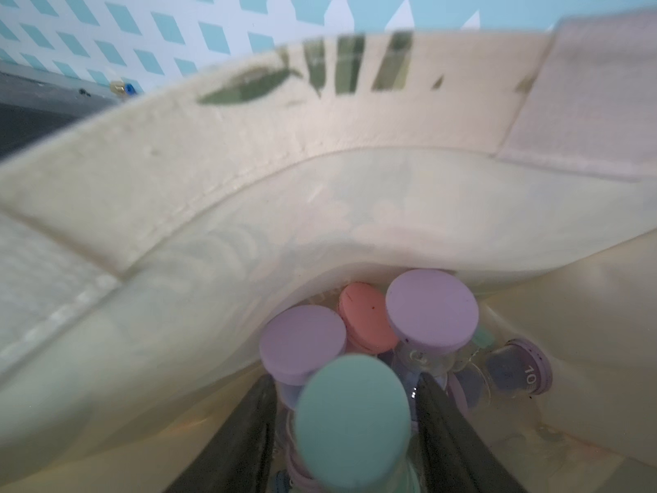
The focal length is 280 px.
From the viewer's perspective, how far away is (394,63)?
0.062 meters

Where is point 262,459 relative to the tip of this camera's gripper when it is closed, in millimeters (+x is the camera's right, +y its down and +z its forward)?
(-26, 8, -15)

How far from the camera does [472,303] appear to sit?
0.128m

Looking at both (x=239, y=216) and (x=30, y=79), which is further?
(x=30, y=79)

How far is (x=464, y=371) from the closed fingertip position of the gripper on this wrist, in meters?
0.166

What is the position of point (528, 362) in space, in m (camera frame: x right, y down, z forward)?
(0.168, 0.091, 0.222)

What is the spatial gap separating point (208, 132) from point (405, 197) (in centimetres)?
6.6

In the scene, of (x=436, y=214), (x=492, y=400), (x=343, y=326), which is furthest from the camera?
(x=492, y=400)

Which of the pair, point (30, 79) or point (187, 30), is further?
point (30, 79)

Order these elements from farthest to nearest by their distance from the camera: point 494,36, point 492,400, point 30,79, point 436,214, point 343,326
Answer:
1. point 30,79
2. point 492,400
3. point 343,326
4. point 436,214
5. point 494,36

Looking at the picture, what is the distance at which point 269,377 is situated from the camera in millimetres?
99

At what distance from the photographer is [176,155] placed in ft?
0.208

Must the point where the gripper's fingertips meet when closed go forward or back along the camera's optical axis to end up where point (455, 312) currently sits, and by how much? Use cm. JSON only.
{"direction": "forward", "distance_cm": 3.0}

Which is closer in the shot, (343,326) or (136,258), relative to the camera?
(136,258)

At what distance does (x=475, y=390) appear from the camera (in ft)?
0.723

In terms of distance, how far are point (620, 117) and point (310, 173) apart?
0.078 m

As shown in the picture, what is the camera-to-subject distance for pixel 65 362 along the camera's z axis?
0.249 ft

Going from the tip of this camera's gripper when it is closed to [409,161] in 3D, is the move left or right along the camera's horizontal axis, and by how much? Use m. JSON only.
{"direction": "right", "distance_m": 0.018}

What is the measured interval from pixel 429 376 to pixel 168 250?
8.8cm

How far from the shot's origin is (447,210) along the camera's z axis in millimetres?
103

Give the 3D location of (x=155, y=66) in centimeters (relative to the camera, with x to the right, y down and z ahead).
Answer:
(-24.0, -23.5, 39.8)

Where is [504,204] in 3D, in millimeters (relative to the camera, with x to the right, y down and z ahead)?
(62, -14, 93)

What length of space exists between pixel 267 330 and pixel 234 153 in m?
0.100

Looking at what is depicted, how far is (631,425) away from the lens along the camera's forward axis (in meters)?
0.148

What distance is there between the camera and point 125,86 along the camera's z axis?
1.462 feet

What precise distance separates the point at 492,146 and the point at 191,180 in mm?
80
